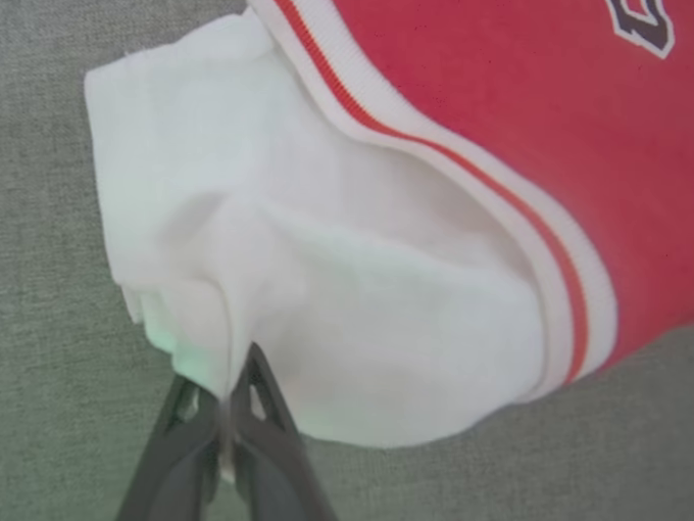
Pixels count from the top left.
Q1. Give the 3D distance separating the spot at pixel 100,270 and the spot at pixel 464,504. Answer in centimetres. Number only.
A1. 12.6

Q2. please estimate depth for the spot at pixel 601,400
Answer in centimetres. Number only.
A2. 17.0

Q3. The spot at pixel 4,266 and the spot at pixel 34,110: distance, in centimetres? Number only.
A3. 4.5

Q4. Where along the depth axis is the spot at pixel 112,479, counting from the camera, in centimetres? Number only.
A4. 13.0

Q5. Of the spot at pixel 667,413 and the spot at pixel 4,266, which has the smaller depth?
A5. spot at pixel 4,266

